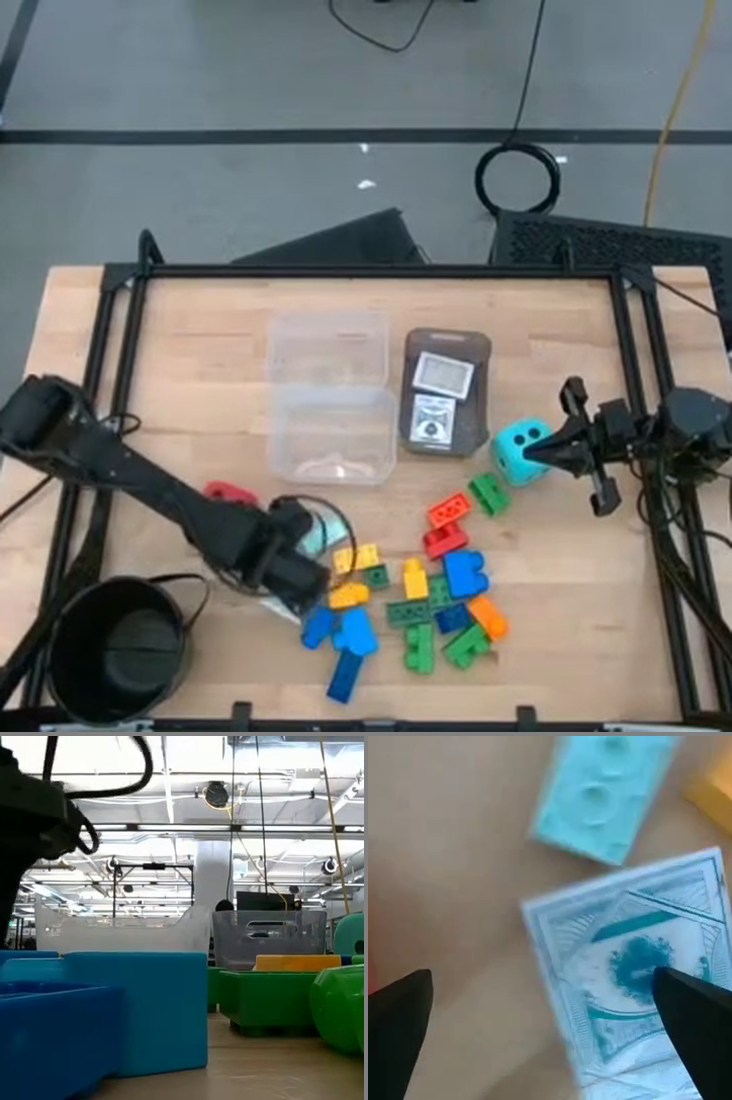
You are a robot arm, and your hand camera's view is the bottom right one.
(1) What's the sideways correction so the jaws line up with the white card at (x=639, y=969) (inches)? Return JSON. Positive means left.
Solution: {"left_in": -1.5}
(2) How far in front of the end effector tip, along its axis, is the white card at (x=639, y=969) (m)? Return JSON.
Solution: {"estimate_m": 0.014}
